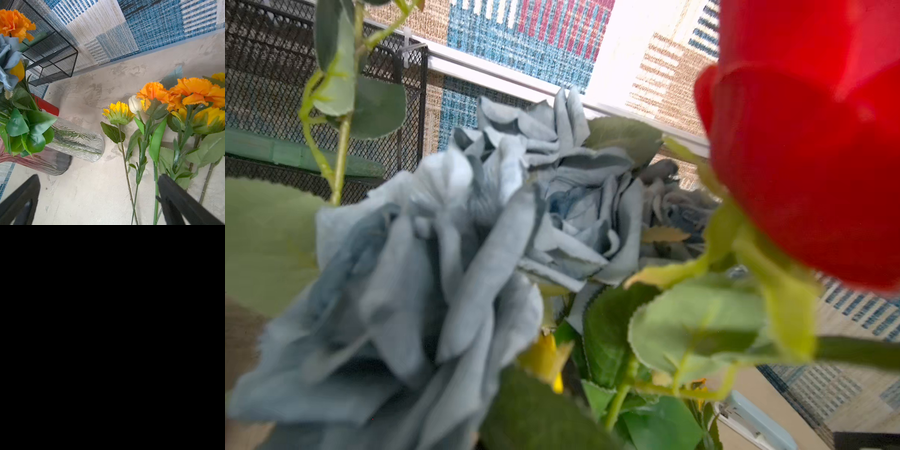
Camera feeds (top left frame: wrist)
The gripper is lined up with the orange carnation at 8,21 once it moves 14.1 cm to the left and 11.6 cm up.
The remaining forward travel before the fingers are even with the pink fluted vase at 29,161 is 19.4 cm.
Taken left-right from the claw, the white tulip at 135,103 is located 8.9 cm to the right.
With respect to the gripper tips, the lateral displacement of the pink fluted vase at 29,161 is 19.6 cm to the left.
